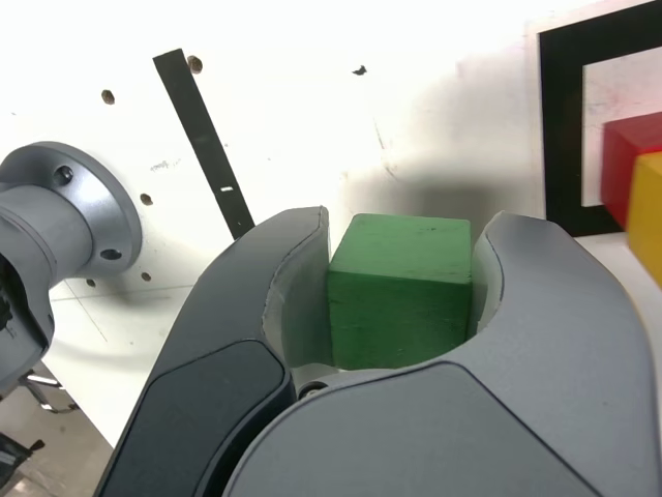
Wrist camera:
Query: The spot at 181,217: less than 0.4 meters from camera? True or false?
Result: True.
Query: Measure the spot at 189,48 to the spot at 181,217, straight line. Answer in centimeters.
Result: 10.9 centimeters.
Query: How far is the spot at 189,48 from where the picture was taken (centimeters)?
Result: 21.4 centimeters.
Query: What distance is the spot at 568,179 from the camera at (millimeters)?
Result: 205 millimeters.
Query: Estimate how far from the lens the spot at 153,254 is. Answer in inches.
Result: 11.8 inches.
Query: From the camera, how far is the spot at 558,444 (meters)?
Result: 0.050 meters.
